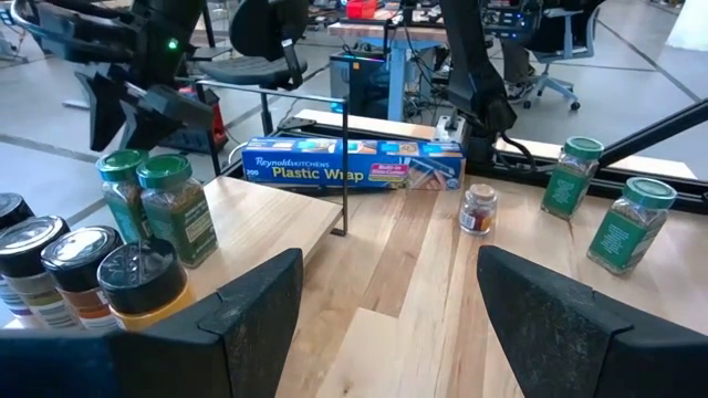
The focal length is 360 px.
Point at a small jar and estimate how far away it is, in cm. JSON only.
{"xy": [576, 167], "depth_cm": 46.2}
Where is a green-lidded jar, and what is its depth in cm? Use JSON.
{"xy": [637, 215], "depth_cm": 37.2}
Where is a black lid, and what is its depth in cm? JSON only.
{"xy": [74, 254], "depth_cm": 22.7}
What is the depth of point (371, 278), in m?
0.413
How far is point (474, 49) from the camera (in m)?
0.487
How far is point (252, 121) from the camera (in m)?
2.847
